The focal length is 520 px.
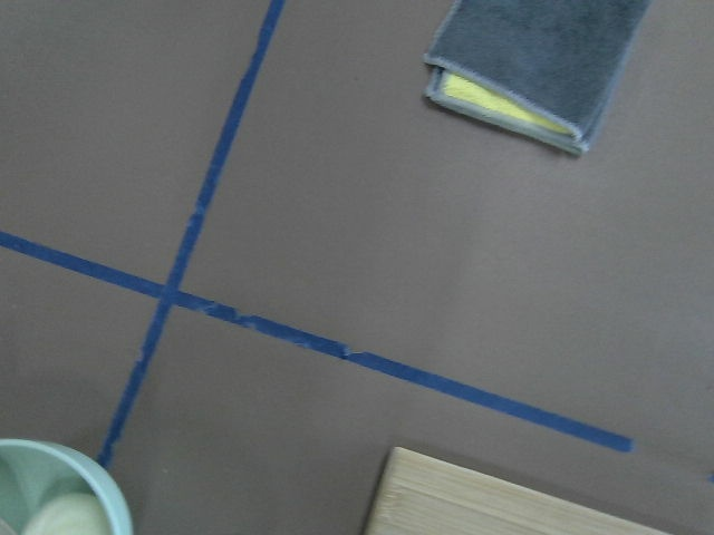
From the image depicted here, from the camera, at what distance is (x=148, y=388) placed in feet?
1.123

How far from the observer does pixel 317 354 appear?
344 millimetres

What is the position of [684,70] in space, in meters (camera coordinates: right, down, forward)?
(0.235, -0.141, 0.370)

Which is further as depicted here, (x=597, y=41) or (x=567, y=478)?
(x=597, y=41)

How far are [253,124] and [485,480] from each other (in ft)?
0.928

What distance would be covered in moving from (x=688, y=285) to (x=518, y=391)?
0.137m

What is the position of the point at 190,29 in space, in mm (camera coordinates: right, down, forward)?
(-123, -173, 376)

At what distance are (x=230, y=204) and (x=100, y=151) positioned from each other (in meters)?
0.101

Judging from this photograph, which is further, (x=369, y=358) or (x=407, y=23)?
(x=407, y=23)

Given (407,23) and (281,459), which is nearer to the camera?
(281,459)

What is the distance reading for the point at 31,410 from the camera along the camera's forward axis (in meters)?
0.341

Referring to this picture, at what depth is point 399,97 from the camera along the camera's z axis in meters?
0.368

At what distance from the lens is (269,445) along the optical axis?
337 mm

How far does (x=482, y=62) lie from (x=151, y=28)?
24.1cm

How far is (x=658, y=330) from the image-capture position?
1.128 feet

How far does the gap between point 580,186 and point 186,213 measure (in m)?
0.274

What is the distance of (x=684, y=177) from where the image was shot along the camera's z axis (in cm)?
35.8

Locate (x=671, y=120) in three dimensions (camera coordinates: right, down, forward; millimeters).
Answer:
(221, -103, 364)

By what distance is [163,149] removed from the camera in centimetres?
36.4

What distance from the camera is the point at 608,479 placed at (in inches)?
13.02

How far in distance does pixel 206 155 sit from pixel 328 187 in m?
0.089
